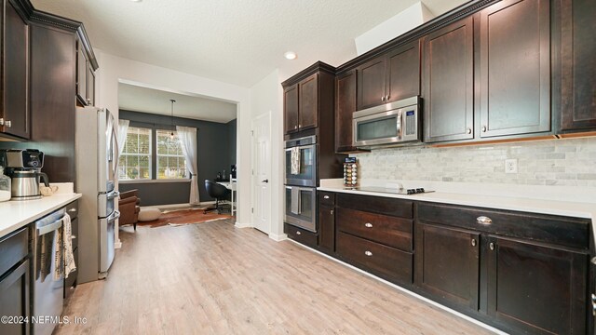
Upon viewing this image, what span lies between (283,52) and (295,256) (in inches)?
109

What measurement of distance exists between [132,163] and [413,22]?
710 centimetres

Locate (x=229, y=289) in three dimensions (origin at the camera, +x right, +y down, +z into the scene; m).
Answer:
(-0.63, 1.13, 2.17)

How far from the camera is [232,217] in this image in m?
5.36

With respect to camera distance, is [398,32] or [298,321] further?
[398,32]

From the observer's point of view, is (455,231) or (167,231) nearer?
(455,231)

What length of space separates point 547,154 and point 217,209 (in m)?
6.09

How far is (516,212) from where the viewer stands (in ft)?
4.91

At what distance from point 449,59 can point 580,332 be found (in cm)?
203

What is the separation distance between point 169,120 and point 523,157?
7.52 m

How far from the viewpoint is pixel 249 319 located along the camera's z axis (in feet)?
5.73

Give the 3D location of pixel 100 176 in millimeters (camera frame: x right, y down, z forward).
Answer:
(-1963, 88, 2330)

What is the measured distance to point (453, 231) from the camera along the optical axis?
1.77m

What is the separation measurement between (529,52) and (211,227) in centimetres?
471

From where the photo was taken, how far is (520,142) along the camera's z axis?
1.93 meters

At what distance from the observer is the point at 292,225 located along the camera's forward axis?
3.52 meters

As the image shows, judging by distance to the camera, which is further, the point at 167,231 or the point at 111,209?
the point at 167,231

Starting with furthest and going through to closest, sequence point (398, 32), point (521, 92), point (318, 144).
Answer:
point (318, 144), point (398, 32), point (521, 92)

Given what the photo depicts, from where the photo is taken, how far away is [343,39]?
298 centimetres

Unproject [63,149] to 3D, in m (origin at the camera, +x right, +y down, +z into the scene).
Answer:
(-2.21, -0.17, 2.21)

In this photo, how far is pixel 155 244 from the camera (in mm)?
3459

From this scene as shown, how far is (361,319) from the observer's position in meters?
1.73

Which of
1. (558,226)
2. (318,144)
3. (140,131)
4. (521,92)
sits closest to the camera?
(558,226)
